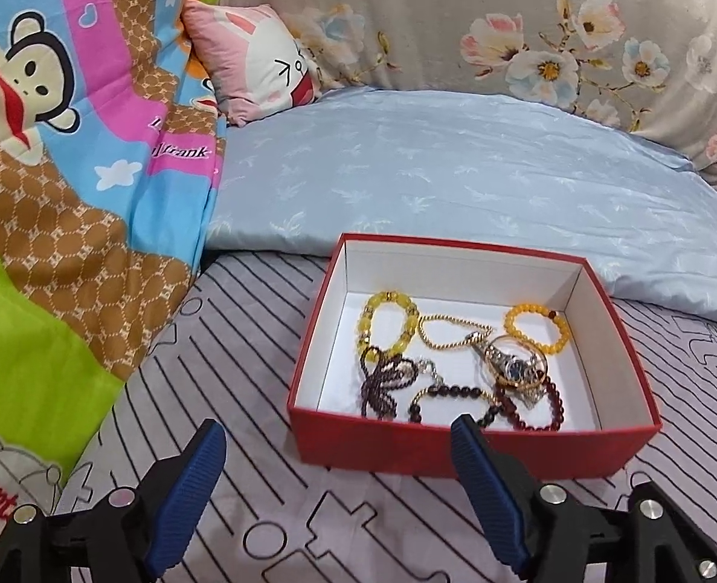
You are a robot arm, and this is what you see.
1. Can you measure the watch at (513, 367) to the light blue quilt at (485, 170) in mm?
369 millimeters
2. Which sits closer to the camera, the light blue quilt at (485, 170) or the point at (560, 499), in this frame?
the point at (560, 499)
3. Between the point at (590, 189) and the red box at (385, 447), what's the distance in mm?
562 millimeters
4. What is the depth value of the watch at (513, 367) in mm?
266 millimeters
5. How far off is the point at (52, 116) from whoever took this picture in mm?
287 millimeters
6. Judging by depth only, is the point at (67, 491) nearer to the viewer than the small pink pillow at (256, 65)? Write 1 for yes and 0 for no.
1
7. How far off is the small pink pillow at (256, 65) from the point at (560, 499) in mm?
910 millimeters
